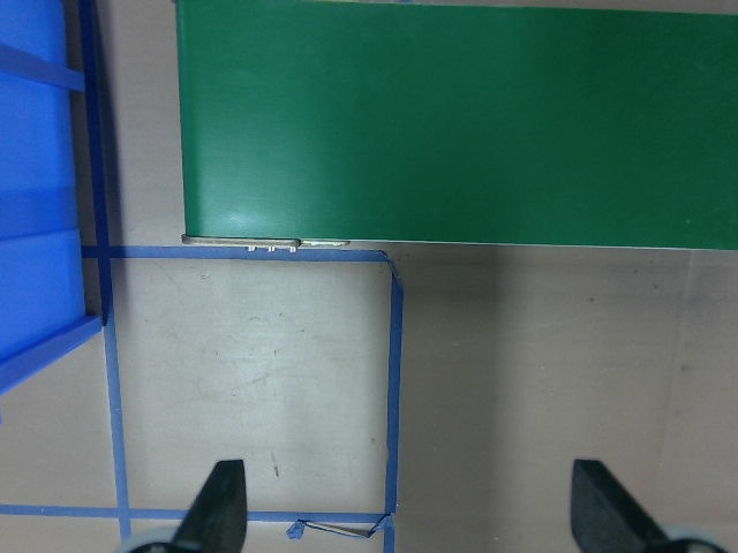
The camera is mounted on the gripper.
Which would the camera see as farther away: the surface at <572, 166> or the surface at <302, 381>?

the surface at <302, 381>

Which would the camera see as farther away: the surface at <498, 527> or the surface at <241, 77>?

the surface at <498, 527>

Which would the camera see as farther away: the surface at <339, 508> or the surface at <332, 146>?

the surface at <339, 508>

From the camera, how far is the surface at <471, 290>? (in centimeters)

44.3 cm

